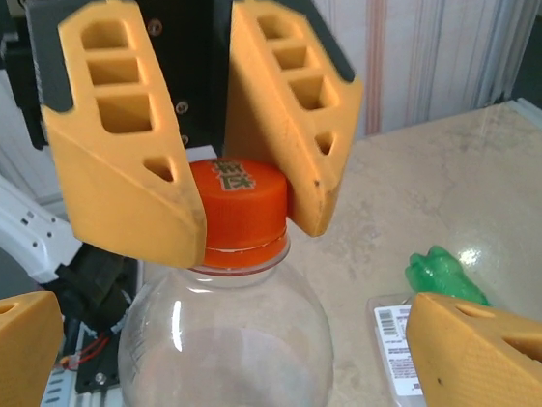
right or left: where does the green bottle seen at 436,272 have to go to get to the orange-capped bottle seen at 229,332?
1: right
2: left
2
Picture the gripper moving 500mm forward the way it points: would its fingertips end up short of the green bottle seen at 436,272?
1: No
2: Yes
1
Seen from the camera, does the green bottle seen at 436,272 have to move closer or farther to get over to the orange-capped bottle seen at 229,332?
1: farther
2: closer
2
